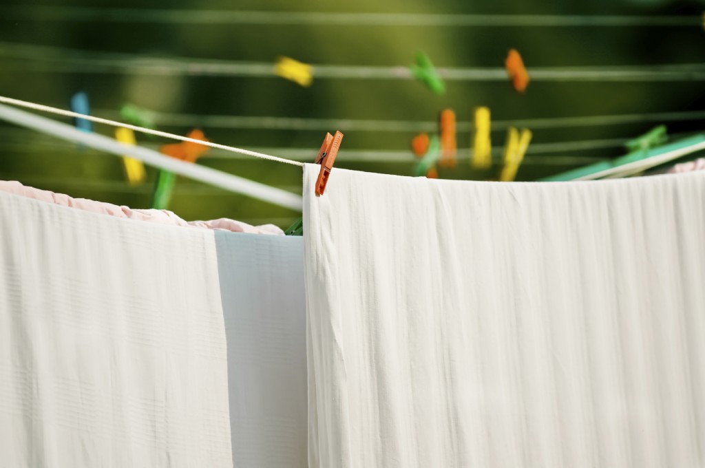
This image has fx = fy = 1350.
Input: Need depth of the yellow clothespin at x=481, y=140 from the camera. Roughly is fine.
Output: 172 cm
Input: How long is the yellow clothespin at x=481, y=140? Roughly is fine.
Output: 8 cm
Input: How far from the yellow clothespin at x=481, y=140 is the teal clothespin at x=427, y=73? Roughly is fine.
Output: 11 cm
